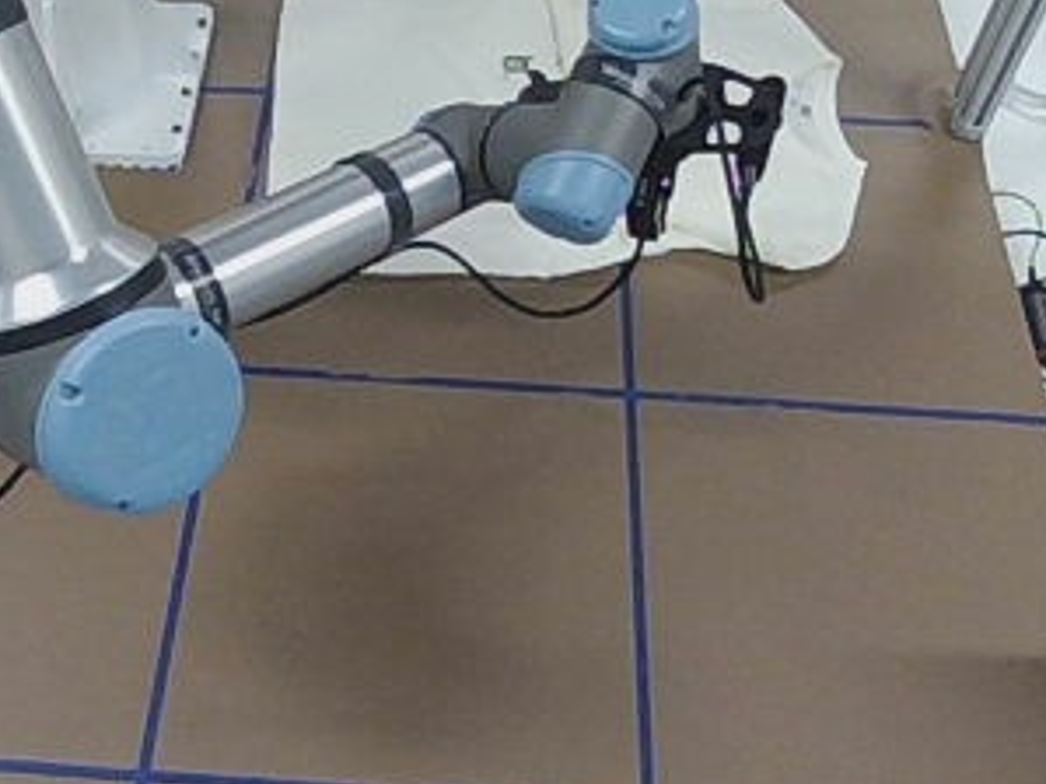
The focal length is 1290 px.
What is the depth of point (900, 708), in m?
1.060
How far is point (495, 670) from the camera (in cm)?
107.6
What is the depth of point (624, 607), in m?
1.113
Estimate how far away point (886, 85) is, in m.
1.501
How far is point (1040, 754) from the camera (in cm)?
103.5
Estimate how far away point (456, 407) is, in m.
1.231
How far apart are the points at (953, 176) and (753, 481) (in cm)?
47.9
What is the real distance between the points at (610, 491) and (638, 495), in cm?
2.5
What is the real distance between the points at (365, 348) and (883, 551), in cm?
51.4
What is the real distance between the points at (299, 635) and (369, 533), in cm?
11.6
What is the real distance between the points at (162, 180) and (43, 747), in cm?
63.5
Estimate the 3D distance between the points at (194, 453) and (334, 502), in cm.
46.2
